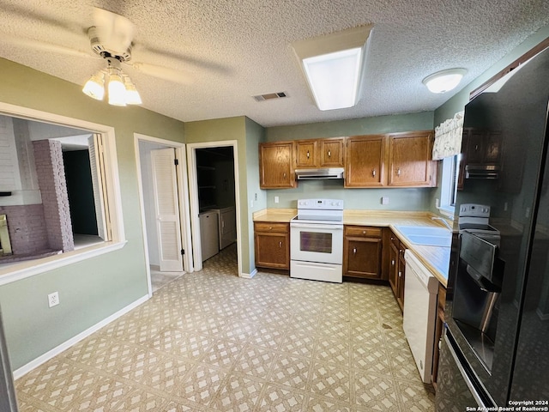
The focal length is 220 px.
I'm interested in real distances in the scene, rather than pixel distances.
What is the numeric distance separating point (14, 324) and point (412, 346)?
3.20 meters

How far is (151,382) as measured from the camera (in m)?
1.64

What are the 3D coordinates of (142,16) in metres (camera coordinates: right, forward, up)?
(-0.75, 1.24, 1.08)

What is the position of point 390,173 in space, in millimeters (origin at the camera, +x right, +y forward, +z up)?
(1697, 3172, 470)

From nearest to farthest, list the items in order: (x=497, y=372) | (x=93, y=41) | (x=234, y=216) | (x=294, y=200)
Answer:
(x=497, y=372) < (x=93, y=41) < (x=294, y=200) < (x=234, y=216)

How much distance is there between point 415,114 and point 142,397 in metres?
4.36

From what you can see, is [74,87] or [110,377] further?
[74,87]

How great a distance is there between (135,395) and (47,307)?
1.15 meters

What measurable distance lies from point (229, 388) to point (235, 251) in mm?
3232

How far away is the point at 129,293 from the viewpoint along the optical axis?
8.61 ft

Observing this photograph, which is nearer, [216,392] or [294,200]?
[216,392]

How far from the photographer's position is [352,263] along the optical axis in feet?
10.3

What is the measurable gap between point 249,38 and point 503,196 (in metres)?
1.61

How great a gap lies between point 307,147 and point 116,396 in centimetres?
343

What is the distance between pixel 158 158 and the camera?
3430 millimetres

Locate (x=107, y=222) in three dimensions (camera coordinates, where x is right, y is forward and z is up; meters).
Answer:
(-1.90, 2.47, -0.19)

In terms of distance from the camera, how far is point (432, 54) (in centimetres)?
168

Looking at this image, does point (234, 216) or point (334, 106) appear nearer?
point (334, 106)

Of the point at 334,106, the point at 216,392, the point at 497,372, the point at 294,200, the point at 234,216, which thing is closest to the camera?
the point at 497,372

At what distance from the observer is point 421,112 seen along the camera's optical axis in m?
3.16

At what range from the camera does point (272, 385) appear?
1600 mm

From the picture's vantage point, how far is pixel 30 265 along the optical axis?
1.79m

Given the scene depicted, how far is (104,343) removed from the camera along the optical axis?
2.06 meters
